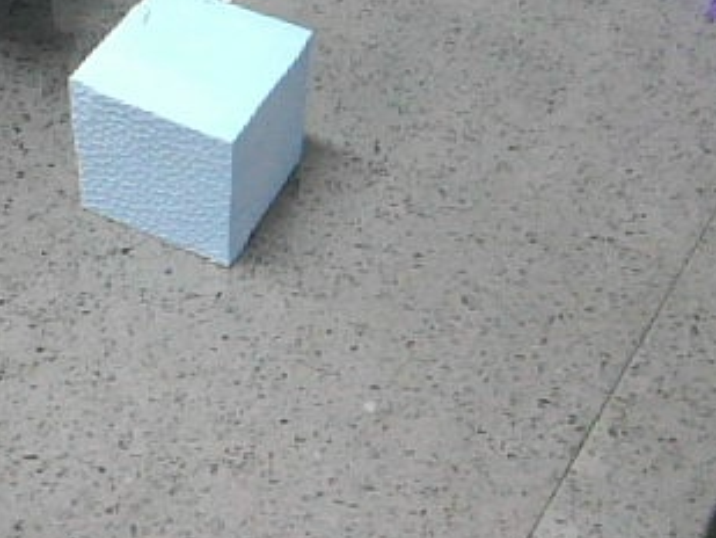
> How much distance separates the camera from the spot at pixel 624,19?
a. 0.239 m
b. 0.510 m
b. 0.510 m
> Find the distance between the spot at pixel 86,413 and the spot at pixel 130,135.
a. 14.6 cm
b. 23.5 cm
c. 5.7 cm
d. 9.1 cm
d. 9.1 cm
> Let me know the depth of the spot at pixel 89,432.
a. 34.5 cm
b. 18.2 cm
a. 34.5 cm
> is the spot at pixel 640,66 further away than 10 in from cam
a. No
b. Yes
b. Yes
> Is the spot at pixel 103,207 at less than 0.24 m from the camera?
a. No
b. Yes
a. No
